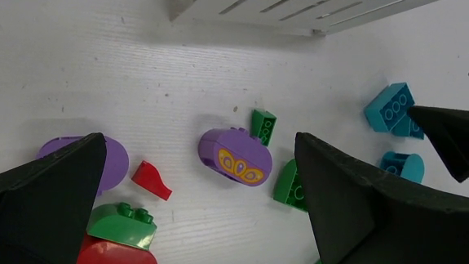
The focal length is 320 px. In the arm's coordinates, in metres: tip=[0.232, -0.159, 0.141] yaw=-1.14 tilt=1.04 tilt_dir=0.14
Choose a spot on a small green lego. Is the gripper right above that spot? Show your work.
Small green lego: pixel (263, 120)
Going straight down, the gripper lands at: (136, 136)
Error right in the image ~ 0.119 m
Error up in the image ~ 0.014 m
Image right, in the arm's axes = (cos(yaw), sin(yaw)) = (cos(-1.14), sin(-1.14)) = (0.418, -0.909)
Image up, in the arm's axes = (-sin(yaw), cos(yaw)) = (0.909, 0.418)
Move = error right * image right + error up * image up = 0.119 * (0.418, -0.909) + 0.014 * (0.909, 0.418) = (0.062, -0.102) m
Goal = tip + move = (0.232, -0.159) + (0.062, -0.102) = (0.294, -0.261) m
Distance to move = sqrt(0.062**2 + (-0.102)**2) = 0.119 m
Lined up (within 0.02 m)? 0.119 >= 0.02, so no
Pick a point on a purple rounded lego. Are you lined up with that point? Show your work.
Purple rounded lego: pixel (237, 155)
Going straight down, the gripper lands at: (136, 136)
Error right in the image ~ 0.080 m
Error up in the image ~ -0.017 m
Image right, in the arm's axes = (cos(yaw), sin(yaw)) = (cos(-1.14), sin(-1.14)) = (0.418, -0.909)
Image up, in the arm's axes = (-sin(yaw), cos(yaw)) = (0.909, 0.418)
Move = error right * image right + error up * image up = 0.080 * (0.418, -0.909) + (-0.017) * (0.909, 0.418) = (0.018, -0.080) m
Goal = tip + move = (0.232, -0.159) + (0.018, -0.080) = (0.250, -0.239) m
Distance to move = sqrt(0.018**2 + (-0.080)**2) = 0.082 m
Lined up (within 0.02 m)? 0.082 >= 0.02, so no
